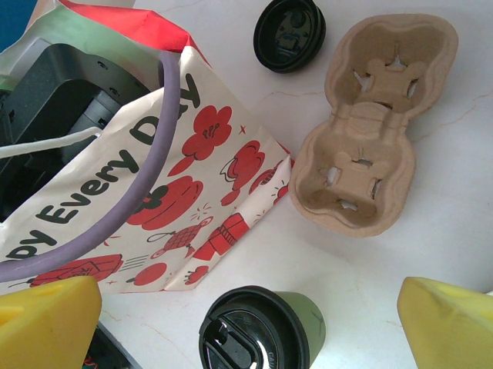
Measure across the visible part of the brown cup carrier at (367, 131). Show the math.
Actual span ≈ 21.0 cm
Endpoints: (334, 229), (407, 15)
Span in pixels = √((407 − 334)² + (229 − 15)²) = 226 px
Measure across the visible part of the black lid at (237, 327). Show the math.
Actual span ≈ 7.5 cm
Endpoints: (201, 327), (302, 327)
Span in pixels = 302 − 201 = 101 px
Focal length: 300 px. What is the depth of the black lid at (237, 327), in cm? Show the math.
Depth = focal length × actual span / span in pixels = 300 × 7.5 / 101 = 22.3 cm
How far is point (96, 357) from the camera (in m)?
0.434
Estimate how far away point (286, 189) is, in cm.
33.8
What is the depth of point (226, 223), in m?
0.321
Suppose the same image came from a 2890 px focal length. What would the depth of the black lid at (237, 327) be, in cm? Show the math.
Depth = focal length × actual span / span in pixels = 2890 × 7.5 / 101 = 214.6 cm
